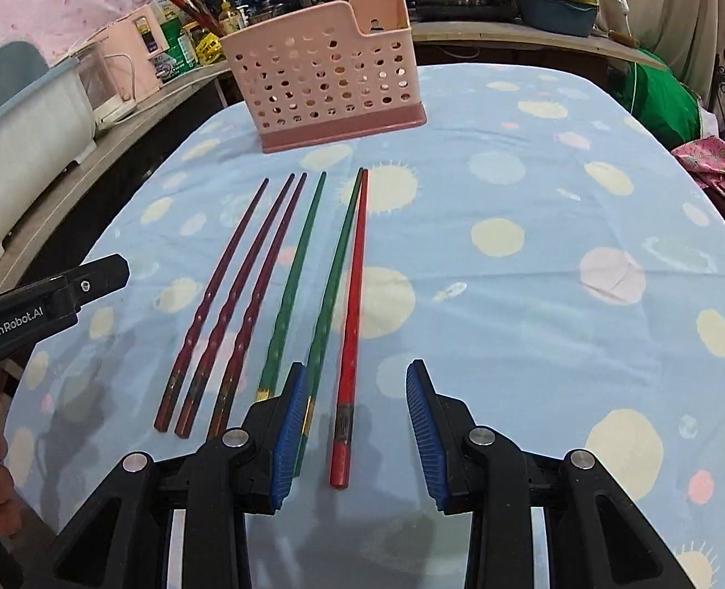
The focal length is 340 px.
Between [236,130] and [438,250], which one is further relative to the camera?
[236,130]

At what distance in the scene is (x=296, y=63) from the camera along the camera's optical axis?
26.8cm

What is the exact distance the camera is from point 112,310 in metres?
0.24

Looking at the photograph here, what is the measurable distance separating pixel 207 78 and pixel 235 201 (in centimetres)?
45.4

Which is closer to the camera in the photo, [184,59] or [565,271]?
[565,271]

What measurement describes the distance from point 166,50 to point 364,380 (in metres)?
1.00

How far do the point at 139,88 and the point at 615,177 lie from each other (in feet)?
3.01

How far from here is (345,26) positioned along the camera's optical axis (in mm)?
237

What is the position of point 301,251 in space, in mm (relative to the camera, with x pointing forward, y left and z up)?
(229, 41, 29)

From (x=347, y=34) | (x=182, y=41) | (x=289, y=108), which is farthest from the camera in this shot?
(x=182, y=41)

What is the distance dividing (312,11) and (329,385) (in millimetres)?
299

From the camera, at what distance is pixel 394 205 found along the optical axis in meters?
0.24

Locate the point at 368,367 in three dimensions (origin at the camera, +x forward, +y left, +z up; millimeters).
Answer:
(168, -3, -36)

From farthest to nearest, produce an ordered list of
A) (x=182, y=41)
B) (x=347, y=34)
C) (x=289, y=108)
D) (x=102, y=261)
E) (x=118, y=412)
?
1. (x=182, y=41)
2. (x=289, y=108)
3. (x=347, y=34)
4. (x=118, y=412)
5. (x=102, y=261)

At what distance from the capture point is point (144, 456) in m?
0.07

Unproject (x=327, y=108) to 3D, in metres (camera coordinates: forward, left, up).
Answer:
(0.306, 0.035, 0.185)

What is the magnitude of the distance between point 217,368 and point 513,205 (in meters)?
0.22

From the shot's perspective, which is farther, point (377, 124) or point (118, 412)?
point (377, 124)

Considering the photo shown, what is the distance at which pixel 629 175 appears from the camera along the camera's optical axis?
21.8 cm

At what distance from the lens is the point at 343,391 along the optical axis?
0.528ft

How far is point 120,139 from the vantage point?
0.39 metres

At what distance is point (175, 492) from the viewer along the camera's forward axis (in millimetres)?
63

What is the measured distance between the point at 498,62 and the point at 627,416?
2.723 ft
